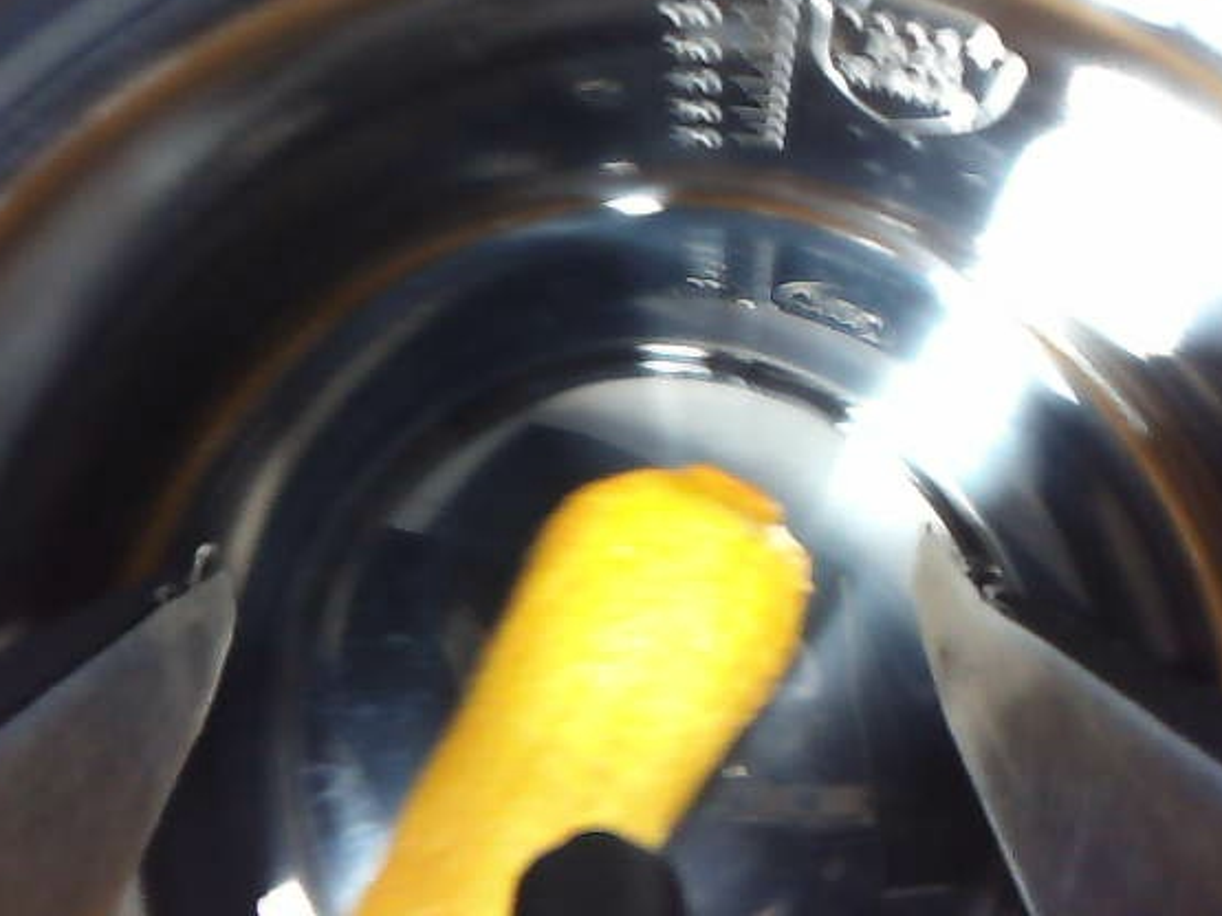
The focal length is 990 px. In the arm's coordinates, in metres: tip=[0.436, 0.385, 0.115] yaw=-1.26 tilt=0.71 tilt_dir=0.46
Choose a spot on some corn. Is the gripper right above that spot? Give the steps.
Corn: at (611, 696)
Spot straight below the gripper: (586, 583)
Error right in the image ≈ 0.004 m
Error up in the image ≈ -0.015 m
Image right, in the arm's axes = (cos(yaw), sin(yaw)) = (cos(-1.26), sin(-1.26)) = (0.306, -0.952)
Image up, in the arm's axes = (-sin(yaw), cos(yaw)) = (0.952, 0.306)
Move = error right × image right + error up × image up = 0.004 × (0.306, -0.952) + (-0.015) × (0.952, 0.306) = (-0.013, -0.008) m
Goal = tip + move = (0.436, 0.385) + (-0.013, -0.008) = (0.423, 0.377) m
Distance to move = √((-0.013)² + (-0.008)²) = 0.015 m
Lined up (within 0.02 m)? 0.015 < 0.02, so yes
